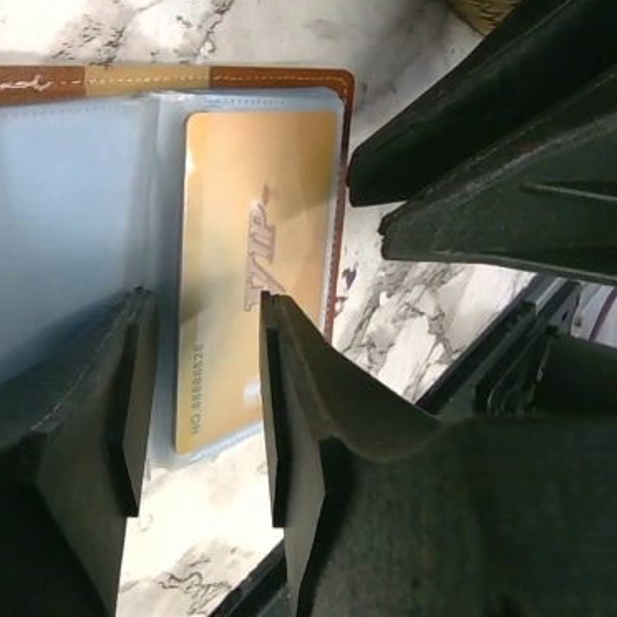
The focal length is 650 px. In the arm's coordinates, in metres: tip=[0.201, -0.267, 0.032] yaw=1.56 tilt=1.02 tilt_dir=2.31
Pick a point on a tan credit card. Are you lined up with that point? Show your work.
Tan credit card: pixel (261, 168)
Where the gripper would land if lowered straight down: (187, 303)
Error right in the image ≈ 0.026 m
Error up in the image ≈ 0.029 m
Image right, in the arm's axes = (cos(yaw), sin(yaw)) = (cos(1.56), sin(1.56)) = (0.011, 1.000)
Image up, in the arm's axes = (-sin(yaw), cos(yaw)) = (-1.000, 0.011)
Move = error right × image right + error up × image up = 0.026 × (0.011, 1.000) + 0.029 × (-1.000, 0.011) = (-0.029, 0.026) m
Goal = tip + move = (0.201, -0.267) + (-0.029, 0.026) = (0.172, -0.241) m
Distance to move = √((-0.029)² + 0.026²) = 0.039 m
Lined up (within 0.02 m)? 0.039 ≥ 0.02, so no
